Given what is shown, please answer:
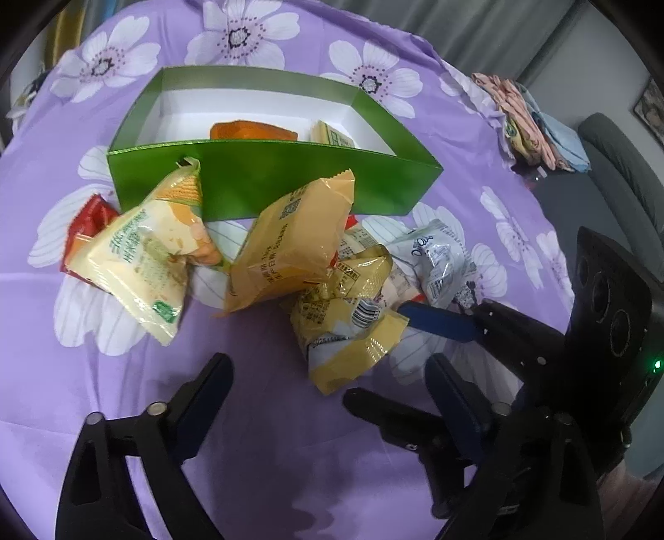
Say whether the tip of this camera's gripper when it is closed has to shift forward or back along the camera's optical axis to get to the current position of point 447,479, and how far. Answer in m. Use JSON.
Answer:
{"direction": "back", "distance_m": 0.066}

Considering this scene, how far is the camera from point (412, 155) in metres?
0.236

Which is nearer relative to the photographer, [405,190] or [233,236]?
[233,236]

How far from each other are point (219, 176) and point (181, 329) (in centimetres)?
9.5

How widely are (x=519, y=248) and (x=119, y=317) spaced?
0.552 metres

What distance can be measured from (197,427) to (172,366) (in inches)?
2.37

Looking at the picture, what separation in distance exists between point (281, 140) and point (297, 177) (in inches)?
1.34

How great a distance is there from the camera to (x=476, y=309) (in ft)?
0.524

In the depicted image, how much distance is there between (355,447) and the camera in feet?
0.410

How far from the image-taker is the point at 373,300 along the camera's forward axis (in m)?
0.135

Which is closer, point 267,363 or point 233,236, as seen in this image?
point 267,363

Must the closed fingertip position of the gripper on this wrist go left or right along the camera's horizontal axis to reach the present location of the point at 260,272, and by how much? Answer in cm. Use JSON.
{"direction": "left", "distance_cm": 3.1}

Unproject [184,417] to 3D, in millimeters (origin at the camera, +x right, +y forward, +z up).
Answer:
(-46, 63, -42)

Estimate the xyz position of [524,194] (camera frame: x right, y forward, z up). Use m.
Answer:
(0.593, 0.576, 0.271)

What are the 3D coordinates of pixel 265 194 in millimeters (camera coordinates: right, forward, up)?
(-46, 169, 63)

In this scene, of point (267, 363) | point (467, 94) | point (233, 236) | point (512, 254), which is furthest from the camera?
point (467, 94)

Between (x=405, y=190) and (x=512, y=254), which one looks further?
(x=512, y=254)

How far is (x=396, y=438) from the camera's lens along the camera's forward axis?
0.088 m

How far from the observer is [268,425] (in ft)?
0.385

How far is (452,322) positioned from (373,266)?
0.065 metres

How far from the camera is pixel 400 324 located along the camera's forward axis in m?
0.126

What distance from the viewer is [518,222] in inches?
19.24

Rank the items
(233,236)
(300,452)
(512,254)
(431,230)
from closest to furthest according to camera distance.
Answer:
1. (300,452)
2. (233,236)
3. (431,230)
4. (512,254)

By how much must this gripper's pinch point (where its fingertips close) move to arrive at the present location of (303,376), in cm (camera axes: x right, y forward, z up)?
(-1.5, 0.9, -1.8)

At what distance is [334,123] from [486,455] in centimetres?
39.9

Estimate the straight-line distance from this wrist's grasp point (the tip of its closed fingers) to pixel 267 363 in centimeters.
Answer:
3.7

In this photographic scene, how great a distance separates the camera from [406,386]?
157mm
